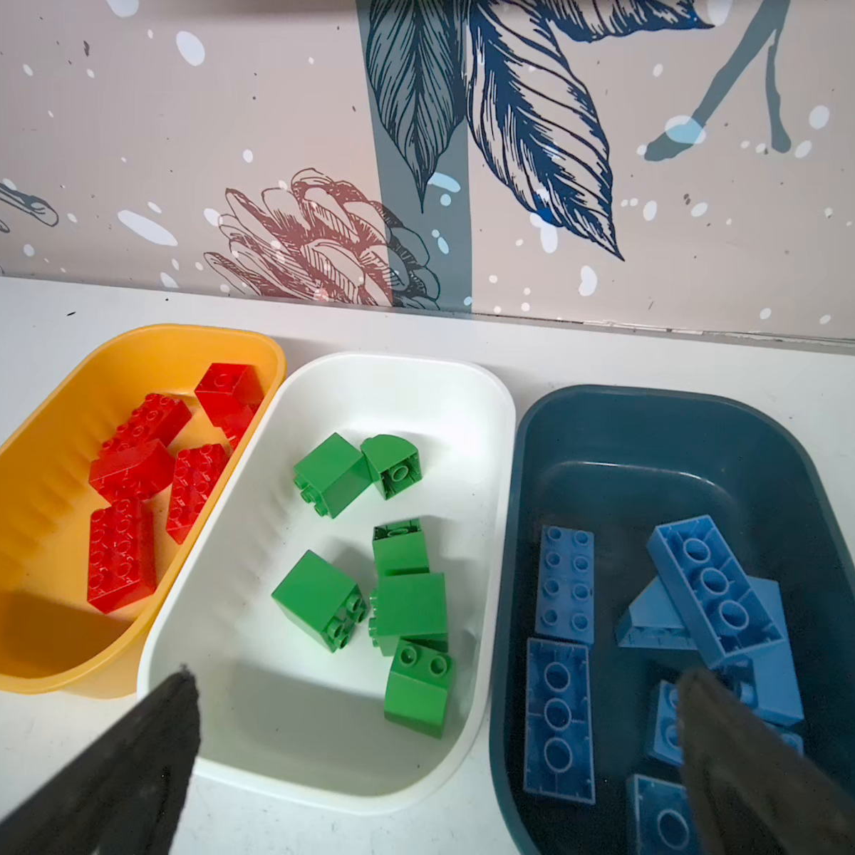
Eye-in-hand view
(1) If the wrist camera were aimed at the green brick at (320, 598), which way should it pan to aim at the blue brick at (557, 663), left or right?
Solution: right
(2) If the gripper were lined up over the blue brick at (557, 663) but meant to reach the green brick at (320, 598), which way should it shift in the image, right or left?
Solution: left
